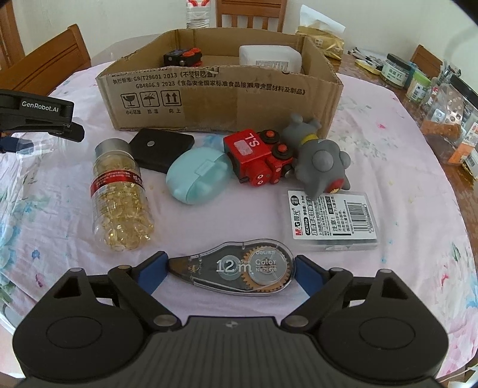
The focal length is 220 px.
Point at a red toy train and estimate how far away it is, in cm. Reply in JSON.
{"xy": [259, 158], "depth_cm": 17.8}
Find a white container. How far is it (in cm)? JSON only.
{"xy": [284, 58], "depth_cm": 26.4}
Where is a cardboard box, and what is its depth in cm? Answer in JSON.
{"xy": [223, 96], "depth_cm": 19.1}
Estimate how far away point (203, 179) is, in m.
0.172
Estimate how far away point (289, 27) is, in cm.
94.5
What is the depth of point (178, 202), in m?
0.182
